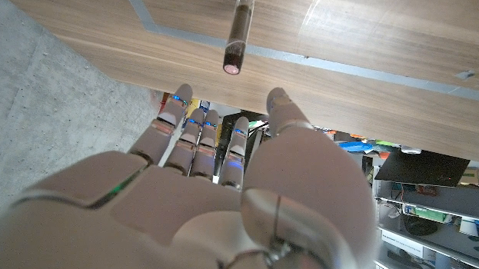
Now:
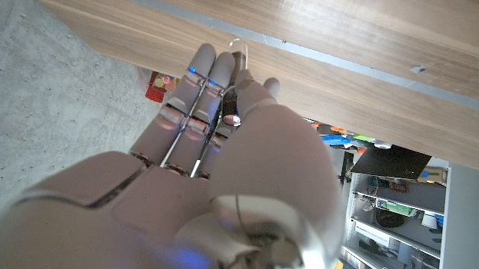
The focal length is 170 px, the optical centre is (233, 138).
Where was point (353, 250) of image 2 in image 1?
[382, 262]
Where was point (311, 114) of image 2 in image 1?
[330, 124]
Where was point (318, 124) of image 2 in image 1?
[336, 131]
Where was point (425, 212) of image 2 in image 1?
[462, 218]
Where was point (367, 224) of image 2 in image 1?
[394, 233]
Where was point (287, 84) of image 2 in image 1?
[306, 97]
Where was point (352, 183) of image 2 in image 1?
[374, 188]
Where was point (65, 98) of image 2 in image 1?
[84, 127]
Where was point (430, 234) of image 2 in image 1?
[471, 241]
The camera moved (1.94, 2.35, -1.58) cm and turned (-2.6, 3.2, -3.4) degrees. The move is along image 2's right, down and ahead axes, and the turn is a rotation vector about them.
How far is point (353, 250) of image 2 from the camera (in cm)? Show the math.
Match in image 1: (382, 262)
Lens distortion: small, but non-square pixels can throw off triangulation
Estimated depth ≈ 200.2 cm
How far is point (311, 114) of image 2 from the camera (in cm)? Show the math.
Match in image 1: (330, 124)
Lens distortion: small
Without the rotation = (330, 124) rotated by (2.6, -3.2, 3.4) degrees = (319, 122)
Disparity in x = 319 − 311 = 8 px, too small to triangulate
Estimated depth ≈ 48.4 cm
